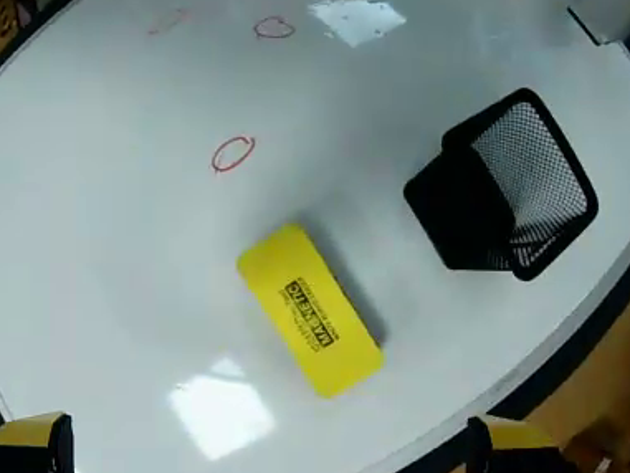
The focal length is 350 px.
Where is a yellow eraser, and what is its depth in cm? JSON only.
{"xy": [285, 272], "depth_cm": 21.7}
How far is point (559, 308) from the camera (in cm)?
21.4
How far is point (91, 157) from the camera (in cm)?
26.3
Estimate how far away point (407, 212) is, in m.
0.232
